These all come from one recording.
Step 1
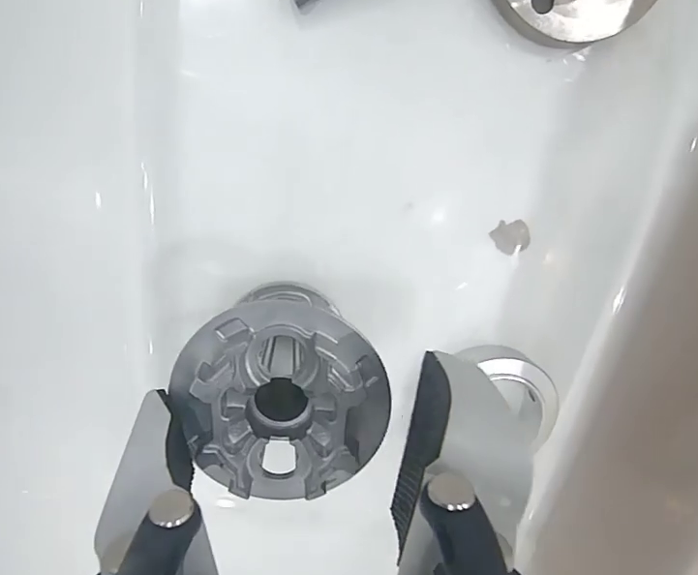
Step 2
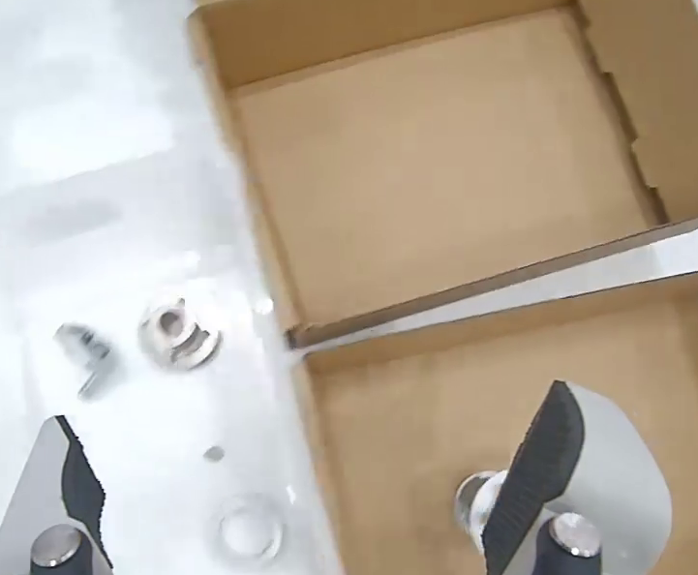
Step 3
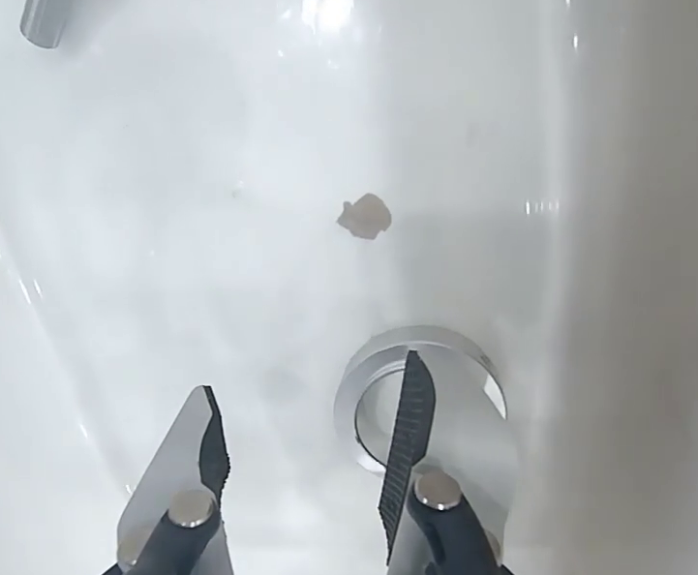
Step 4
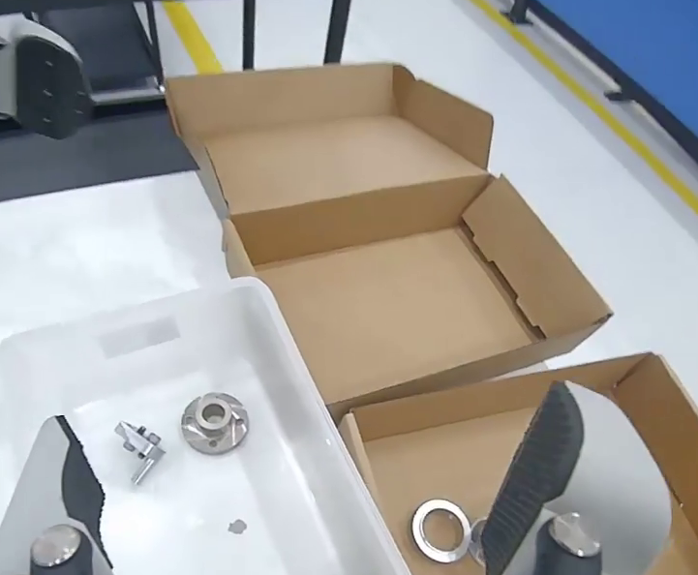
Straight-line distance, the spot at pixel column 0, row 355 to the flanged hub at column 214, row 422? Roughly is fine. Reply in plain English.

The 3D distance between the spot at pixel column 0, row 355 and the flanged hub at column 214, row 422 comes to 16 centimeters.

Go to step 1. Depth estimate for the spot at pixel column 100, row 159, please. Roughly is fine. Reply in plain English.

The image puts the spot at pixel column 100, row 159 at a depth of 15 centimeters.

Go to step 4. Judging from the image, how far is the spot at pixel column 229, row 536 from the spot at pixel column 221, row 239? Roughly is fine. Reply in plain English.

The direct distance between the spot at pixel column 229, row 536 and the spot at pixel column 221, row 239 works out to 30 centimeters.

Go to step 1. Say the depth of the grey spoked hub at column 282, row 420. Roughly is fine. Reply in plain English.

The grey spoked hub at column 282, row 420 is at a depth of 11 centimeters.

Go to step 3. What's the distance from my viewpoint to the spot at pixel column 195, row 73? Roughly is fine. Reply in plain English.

The spot at pixel column 195, row 73 has a depth from the camera of 13 centimeters.

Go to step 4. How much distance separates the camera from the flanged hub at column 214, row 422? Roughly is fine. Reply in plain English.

The image puts the flanged hub at column 214, row 422 at a depth of 37 centimeters.

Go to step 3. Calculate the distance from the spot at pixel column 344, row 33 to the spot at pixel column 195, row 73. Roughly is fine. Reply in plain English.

The spot at pixel column 195, row 73 lies at a distance from the spot at pixel column 344, row 33 of about 4 centimeters.

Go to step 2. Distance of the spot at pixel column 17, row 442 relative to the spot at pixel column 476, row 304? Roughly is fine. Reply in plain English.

distance from the spot at pixel column 476, row 304 to the spot at pixel column 17, row 442 is roughly 33 centimeters

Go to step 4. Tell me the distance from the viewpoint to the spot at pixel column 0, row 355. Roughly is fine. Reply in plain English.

From where the picture was taken, the spot at pixel column 0, row 355 is about 30 centimeters away.

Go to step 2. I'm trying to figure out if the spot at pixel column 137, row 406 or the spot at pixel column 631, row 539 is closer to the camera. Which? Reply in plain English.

Checking the spot at pixel column 137, row 406 against the spot at pixel column 631, row 539, the one with less depth is the spot at pixel column 631, row 539.

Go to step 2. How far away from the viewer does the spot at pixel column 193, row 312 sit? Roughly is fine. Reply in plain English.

The range from the camera to the spot at pixel column 193, row 312 is 32 centimeters.

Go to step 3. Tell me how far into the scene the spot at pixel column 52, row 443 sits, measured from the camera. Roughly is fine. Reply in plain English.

The distance from the camera to the spot at pixel column 52, row 443 is 18 centimeters.

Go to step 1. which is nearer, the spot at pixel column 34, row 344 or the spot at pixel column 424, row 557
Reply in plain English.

Out of the spot at pixel column 34, row 344 and the spot at pixel column 424, row 557, closest to the camera is the spot at pixel column 424, row 557.

